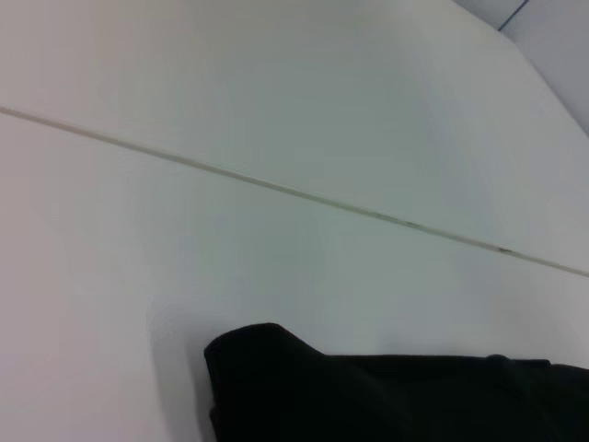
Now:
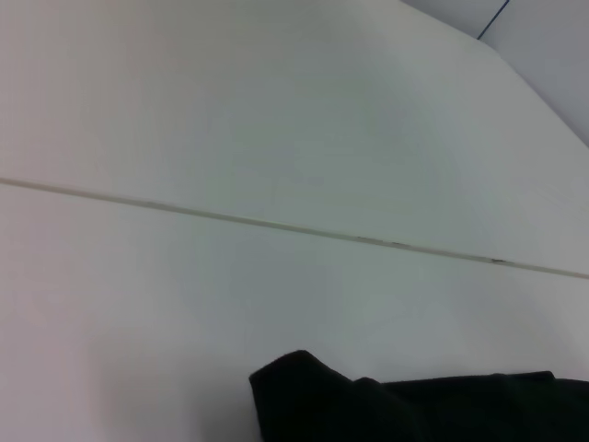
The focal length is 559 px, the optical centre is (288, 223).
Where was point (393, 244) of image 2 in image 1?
[405, 223]
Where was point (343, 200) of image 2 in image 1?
[359, 175]
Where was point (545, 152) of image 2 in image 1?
[556, 150]
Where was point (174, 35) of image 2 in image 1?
out of view
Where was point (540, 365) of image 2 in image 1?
[537, 353]
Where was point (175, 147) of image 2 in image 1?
[199, 105]
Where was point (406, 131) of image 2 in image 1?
[424, 114]
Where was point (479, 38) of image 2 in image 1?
[499, 29]
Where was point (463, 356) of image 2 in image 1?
[465, 338]
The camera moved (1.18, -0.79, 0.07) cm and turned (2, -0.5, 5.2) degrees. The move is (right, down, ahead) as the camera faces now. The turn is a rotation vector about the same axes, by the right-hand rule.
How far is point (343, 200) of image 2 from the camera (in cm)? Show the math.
Match in image 1: (359, 175)
Lens distortion: small
Corrected for the turn = (359, 175) rotated by (-2, 0.5, -5.2) degrees = (360, 188)
Shift in x = 360 − 343 = 17 px
Pixels from centre = 360 − 288 = 72 px
Depth = (focal length × move right − pixels from centre × move ahead) ÷ shift = (559 × 1.18 − 72 × 0.07) ÷ 17 = (659.62 − 5.04) ÷ 17 = 654.58 ÷ 17 = 38.5 cm
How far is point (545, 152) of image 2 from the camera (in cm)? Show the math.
Match in image 1: (556, 150)
Lens distortion: small
Corrected for the turn = (556, 150) rotated by (-2, 0.5, -5.2) degrees = (554, 145)
Shift in x = 554 − 545 = 9 px, too small to triangulate
Depth ≈ 69.9 cm
